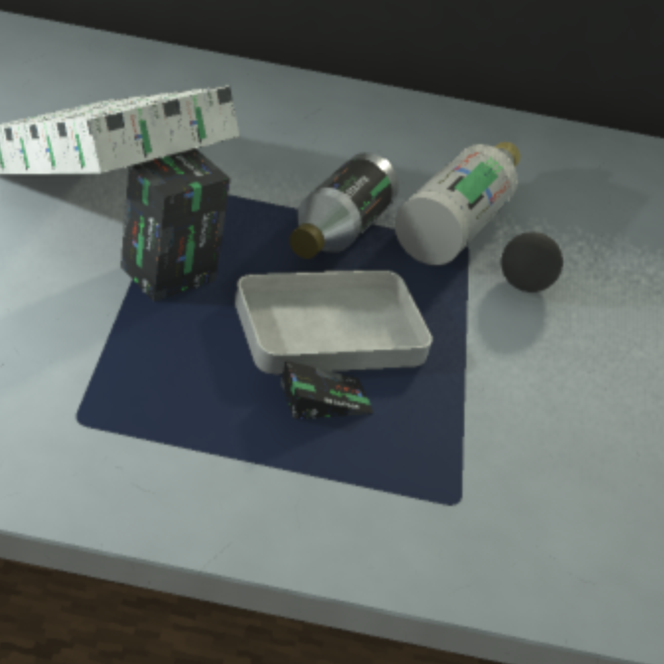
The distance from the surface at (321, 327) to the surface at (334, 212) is 11.8 cm.
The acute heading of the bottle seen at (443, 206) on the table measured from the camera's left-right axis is 60°.
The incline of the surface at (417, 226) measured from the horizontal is 90°.
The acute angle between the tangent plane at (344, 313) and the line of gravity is 90°.
